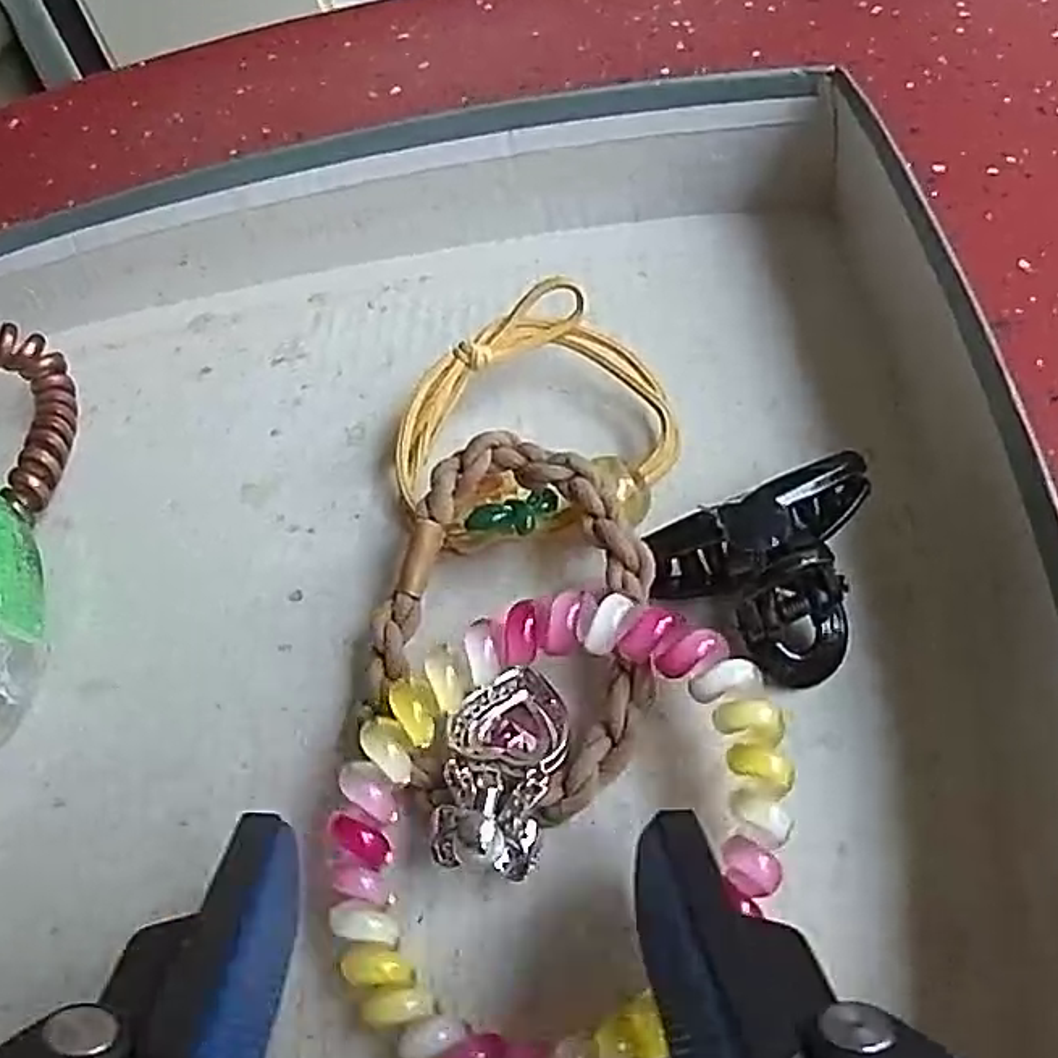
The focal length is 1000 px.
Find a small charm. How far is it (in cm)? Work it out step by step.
Pixel: (509, 732)
Edge pixels: (479, 859), (521, 668)
Size in pixels = √((521 - 479)² + (859 - 668)²) = 196 px
Actual size ≈ 2.8 cm
Distance from the camera = focal length × actual size / size in pixels = 1000 × 2.8 / 196 = 14.3 cm
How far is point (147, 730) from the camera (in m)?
0.169
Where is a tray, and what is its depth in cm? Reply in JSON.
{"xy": [249, 317], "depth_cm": 22.5}
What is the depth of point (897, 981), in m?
0.119
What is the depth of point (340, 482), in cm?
18.8
